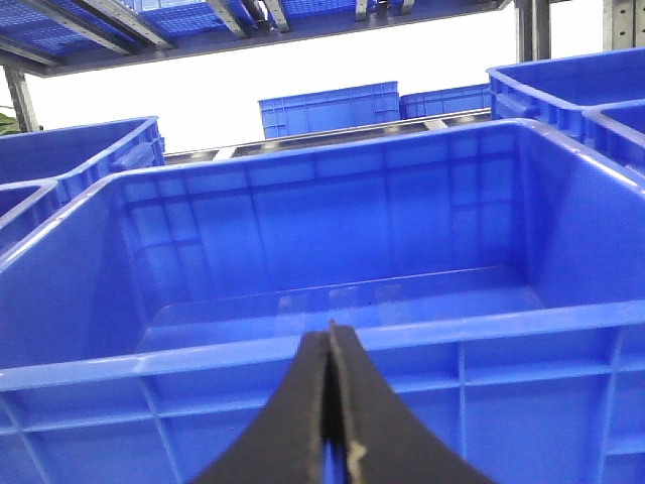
Is the box near (333,344) inside 3 centimeters of the manipulator's finger tips?
Options: Yes | No
Answer:
Yes
